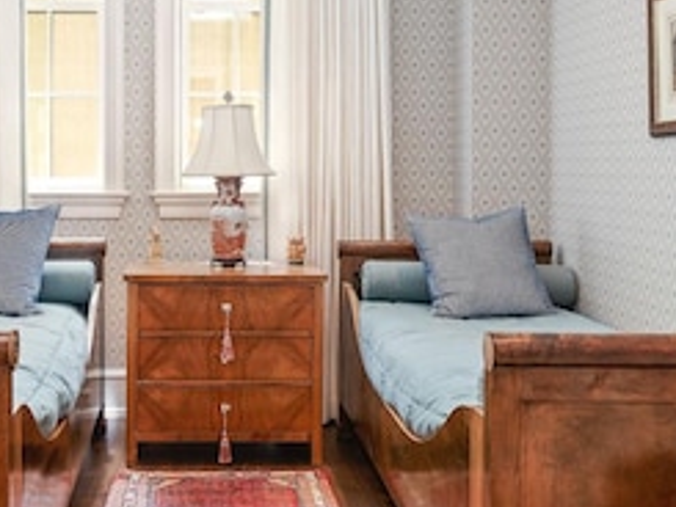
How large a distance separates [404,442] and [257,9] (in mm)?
2459

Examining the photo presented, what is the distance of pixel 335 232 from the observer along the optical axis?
4415mm

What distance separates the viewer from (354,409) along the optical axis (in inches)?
163

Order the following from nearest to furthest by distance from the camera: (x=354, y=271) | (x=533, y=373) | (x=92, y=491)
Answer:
1. (x=533, y=373)
2. (x=92, y=491)
3. (x=354, y=271)

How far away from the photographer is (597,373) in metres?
1.89

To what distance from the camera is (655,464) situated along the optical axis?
193cm

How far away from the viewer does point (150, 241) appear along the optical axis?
4.28m

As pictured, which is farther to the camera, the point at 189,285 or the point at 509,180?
the point at 509,180

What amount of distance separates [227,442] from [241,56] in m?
1.88

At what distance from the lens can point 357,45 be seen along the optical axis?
14.4ft

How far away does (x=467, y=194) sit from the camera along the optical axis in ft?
14.6

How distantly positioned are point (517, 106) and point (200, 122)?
4.77 ft

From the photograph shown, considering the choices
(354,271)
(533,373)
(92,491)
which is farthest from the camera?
(354,271)

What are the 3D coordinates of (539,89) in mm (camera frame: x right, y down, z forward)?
(902, -754, 4458)

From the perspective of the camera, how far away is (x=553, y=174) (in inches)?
176

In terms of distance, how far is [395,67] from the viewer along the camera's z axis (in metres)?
4.55

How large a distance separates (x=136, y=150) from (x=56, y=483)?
221 cm

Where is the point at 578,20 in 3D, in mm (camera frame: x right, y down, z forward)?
(1004, -995, 4160)

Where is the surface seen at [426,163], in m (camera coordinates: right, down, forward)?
(0.41, -0.43, 4.60)

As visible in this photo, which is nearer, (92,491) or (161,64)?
(92,491)

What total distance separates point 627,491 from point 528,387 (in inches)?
11.1

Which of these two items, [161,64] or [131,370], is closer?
[131,370]

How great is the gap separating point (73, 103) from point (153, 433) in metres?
1.71
